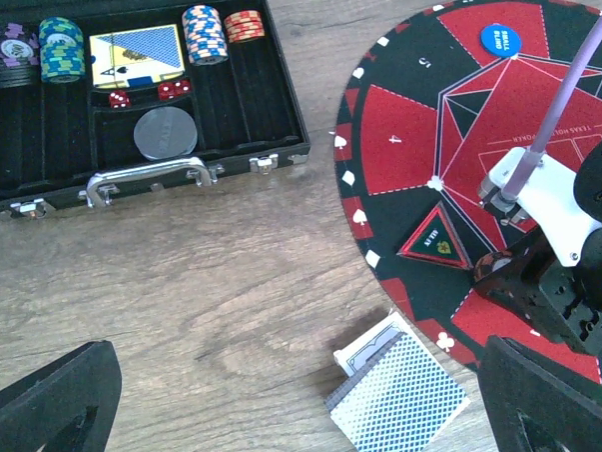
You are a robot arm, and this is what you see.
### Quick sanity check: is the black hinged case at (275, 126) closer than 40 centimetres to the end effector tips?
Yes.

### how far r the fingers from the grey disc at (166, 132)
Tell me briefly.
Around 33.6 centimetres to the grey disc at (166, 132).

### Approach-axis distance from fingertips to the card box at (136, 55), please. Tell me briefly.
Roughly 36.5 centimetres.

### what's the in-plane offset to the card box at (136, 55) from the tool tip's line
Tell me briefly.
Adjust 16.8 centimetres to the left and 5.6 centimetres up.

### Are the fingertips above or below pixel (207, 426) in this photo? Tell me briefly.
The fingertips appear above pixel (207, 426) in the photo.

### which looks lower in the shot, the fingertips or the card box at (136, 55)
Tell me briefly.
The fingertips are lower in the shot.

